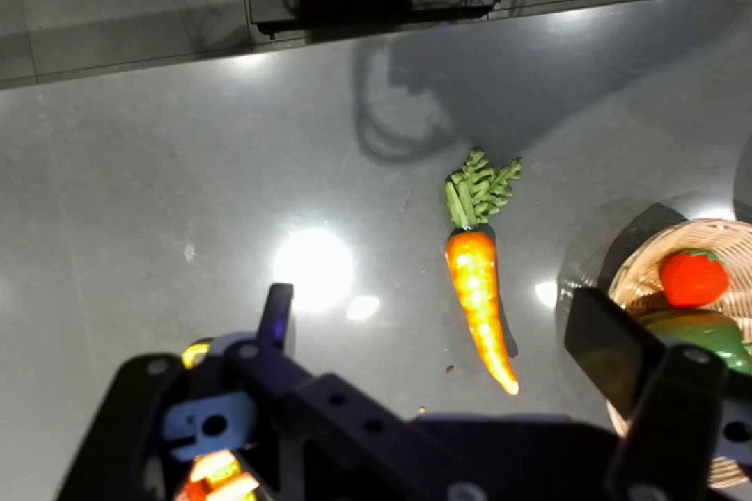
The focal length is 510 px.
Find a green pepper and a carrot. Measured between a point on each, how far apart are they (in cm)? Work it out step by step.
Green pepper: pixel (703, 328), depth ≈ 38.8 cm
Carrot: pixel (477, 190), depth ≈ 44.2 cm
Difference in the image plane ≈ 19.3 cm
Depth difference = 44.2 - 38.8 = 5.4 cm
Distance = √(difference in the image plane² + depth difference²) = √(19.3² + 5.4²) = 20.0 cm
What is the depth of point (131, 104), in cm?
46.7
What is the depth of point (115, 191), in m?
0.485
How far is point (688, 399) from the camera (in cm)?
9.3
